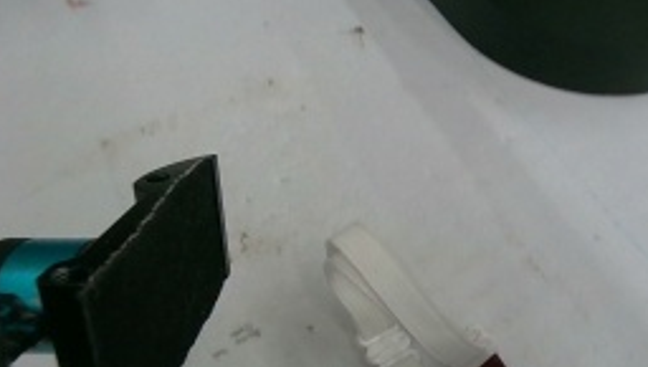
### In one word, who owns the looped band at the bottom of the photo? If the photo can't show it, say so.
Unknown

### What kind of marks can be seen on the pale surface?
Small brownish smudges and specks

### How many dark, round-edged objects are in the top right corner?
There is one dark, round-edged object in the top right corner.

### Which is closer: the point at (416,213), the spot at (431,345)?
The spot at (431,345)

